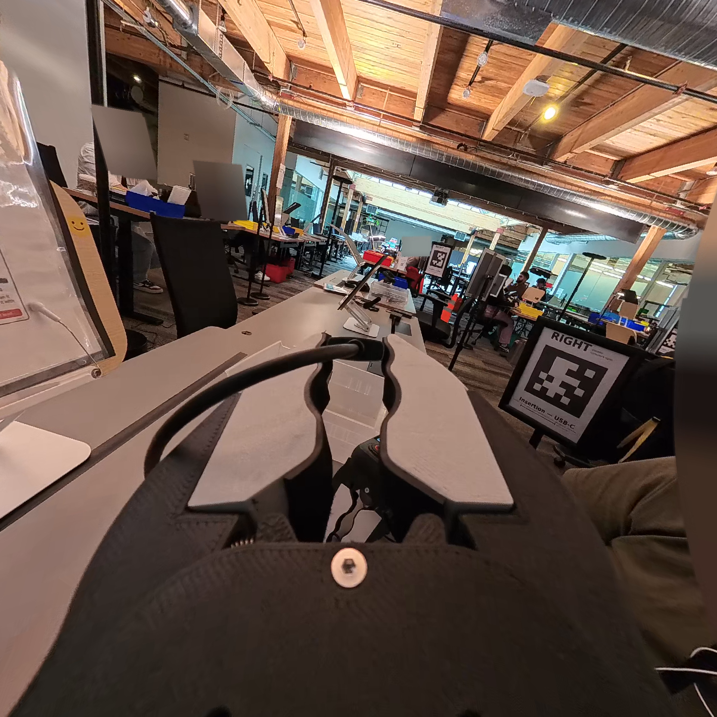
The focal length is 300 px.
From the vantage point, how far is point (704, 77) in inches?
102.57

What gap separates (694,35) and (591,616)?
3145 millimetres

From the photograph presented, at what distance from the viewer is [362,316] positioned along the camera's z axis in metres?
1.51

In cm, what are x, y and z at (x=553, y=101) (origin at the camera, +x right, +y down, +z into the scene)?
(268.6, -353.9, 414.1)

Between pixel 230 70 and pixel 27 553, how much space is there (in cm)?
588.5

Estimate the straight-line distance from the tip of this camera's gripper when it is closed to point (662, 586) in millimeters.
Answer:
430

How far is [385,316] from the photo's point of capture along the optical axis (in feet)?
6.10

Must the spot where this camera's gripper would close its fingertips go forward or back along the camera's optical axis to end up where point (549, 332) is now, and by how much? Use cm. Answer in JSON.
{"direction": "forward", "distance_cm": 68.7}

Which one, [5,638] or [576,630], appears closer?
[576,630]

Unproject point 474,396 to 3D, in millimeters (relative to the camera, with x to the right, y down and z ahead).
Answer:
(36, 11, 92)

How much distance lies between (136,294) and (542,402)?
10.907ft

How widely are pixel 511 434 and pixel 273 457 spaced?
0.06 m

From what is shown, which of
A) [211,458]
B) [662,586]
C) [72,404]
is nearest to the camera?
[211,458]

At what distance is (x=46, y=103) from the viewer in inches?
141.72

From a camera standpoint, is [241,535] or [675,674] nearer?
[241,535]

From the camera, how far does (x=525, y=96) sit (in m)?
3.59

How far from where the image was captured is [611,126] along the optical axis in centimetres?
377.6

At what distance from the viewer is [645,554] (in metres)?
0.34

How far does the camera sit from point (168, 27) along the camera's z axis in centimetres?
420.5

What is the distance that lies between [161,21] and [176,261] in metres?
5.71

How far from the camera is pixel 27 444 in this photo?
0.40 meters

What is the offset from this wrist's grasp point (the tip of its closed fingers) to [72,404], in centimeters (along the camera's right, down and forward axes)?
(-47.1, 8.5, 35.2)

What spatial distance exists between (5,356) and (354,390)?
1.761 ft

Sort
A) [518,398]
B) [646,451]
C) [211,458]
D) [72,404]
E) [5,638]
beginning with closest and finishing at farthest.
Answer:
[211,458] < [5,638] < [72,404] < [518,398] < [646,451]

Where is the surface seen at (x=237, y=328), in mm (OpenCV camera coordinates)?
(-425, -106, 1058)

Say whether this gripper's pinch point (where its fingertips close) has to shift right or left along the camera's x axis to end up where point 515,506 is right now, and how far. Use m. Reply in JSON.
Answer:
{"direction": "right", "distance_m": 0.033}

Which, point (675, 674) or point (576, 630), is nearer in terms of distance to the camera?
point (576, 630)
